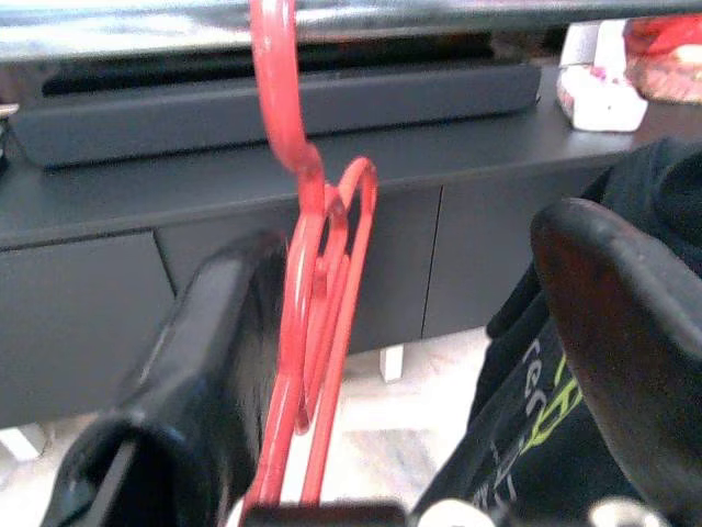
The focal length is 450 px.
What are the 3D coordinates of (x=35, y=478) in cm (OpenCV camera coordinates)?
(-61.2, 42.4, 85.0)

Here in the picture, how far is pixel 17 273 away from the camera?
0.511 meters

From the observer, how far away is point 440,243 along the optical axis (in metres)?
0.644

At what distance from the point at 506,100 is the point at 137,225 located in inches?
23.52

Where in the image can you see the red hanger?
(313, 318)

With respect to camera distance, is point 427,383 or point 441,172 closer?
point 441,172

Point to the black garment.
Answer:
[547, 405]

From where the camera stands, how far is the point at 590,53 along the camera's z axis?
84.4 cm

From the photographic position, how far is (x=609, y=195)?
22.9 centimetres

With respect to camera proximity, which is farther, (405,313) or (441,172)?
(405,313)

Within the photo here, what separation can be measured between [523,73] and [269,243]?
75.9 cm

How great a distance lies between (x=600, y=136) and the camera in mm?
698

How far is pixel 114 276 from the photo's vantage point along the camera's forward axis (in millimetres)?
542

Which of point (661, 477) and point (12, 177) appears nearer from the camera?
point (661, 477)

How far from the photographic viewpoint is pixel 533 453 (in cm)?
24.1

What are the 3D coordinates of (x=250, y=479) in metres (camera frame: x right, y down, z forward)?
(-0.016, 0.034, 0.067)

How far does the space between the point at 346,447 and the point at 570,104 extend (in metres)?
0.759

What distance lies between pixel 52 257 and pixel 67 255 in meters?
0.017

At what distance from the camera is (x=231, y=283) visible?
2.61 inches
